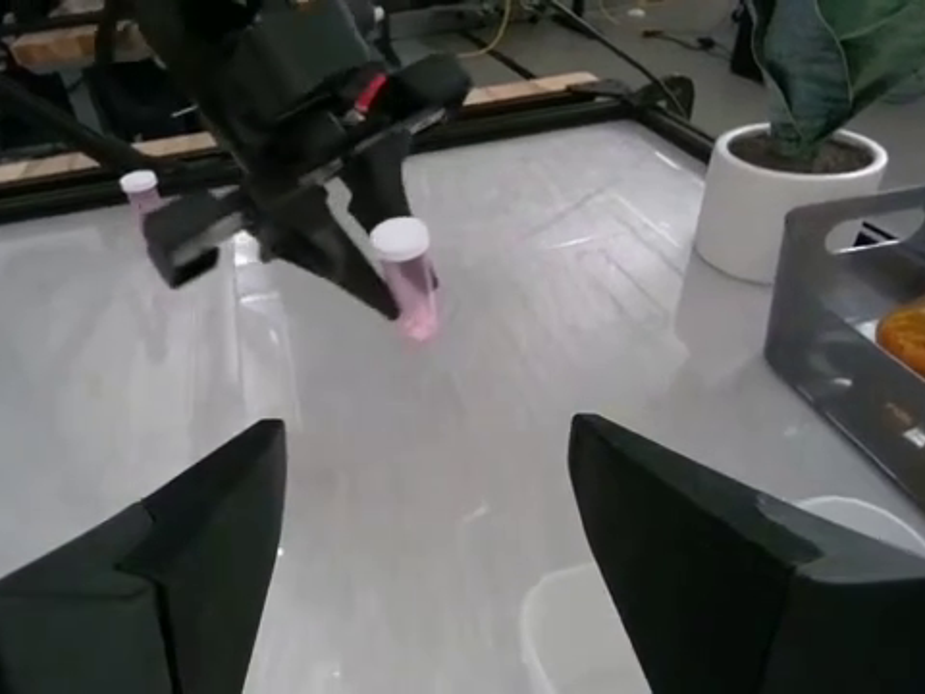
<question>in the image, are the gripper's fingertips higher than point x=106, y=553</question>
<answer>yes</answer>
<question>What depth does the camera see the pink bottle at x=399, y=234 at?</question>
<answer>0.282 m</answer>
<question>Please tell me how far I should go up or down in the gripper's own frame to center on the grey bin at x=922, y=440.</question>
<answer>down 0.071 m</answer>
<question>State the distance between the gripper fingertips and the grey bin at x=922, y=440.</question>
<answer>0.257 m</answer>
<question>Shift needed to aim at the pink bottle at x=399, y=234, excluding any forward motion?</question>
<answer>left 0.003 m / up 0.003 m</answer>
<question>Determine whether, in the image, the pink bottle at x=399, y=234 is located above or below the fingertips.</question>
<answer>above</answer>
